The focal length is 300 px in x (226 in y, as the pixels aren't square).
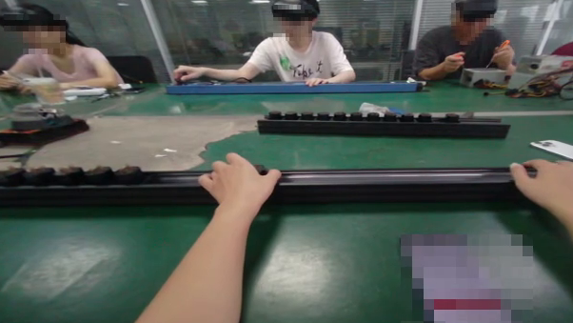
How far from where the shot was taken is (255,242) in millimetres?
372

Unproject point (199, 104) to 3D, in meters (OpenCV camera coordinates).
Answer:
(-0.388, -0.346, 1.492)

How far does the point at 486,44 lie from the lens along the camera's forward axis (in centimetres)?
153.8

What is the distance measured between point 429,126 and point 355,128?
185 mm

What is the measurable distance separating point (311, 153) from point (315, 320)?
0.447 meters

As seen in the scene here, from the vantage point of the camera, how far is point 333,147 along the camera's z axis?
2.189ft

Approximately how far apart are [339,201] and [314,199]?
39mm

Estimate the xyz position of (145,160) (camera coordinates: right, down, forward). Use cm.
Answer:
(-28.3, -0.1, 66.7)

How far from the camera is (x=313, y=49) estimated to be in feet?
5.464

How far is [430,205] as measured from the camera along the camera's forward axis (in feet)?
1.308

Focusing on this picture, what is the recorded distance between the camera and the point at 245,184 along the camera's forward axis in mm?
371

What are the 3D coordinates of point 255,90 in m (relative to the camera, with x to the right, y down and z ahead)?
(-0.124, -0.406, 1.370)

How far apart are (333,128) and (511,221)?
50.3cm

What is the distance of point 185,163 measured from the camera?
0.639 m

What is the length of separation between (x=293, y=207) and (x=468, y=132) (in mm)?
535

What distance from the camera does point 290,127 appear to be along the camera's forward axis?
31.12 inches

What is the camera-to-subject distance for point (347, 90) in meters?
1.296
